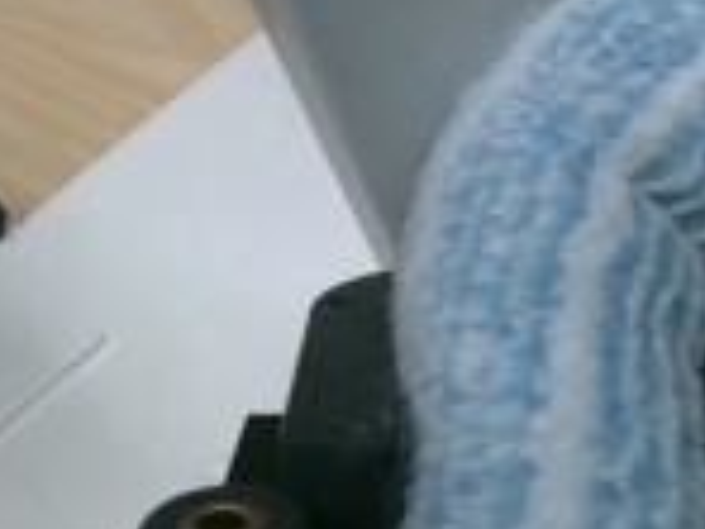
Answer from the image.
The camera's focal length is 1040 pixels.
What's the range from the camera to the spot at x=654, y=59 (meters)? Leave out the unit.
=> 0.088
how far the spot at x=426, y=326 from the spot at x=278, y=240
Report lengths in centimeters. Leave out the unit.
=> 10.3
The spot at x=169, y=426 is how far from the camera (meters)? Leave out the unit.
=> 0.167
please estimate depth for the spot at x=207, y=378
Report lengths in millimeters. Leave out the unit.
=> 170
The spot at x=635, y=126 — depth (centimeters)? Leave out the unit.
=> 8.7
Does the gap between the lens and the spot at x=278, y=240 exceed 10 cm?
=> Yes.
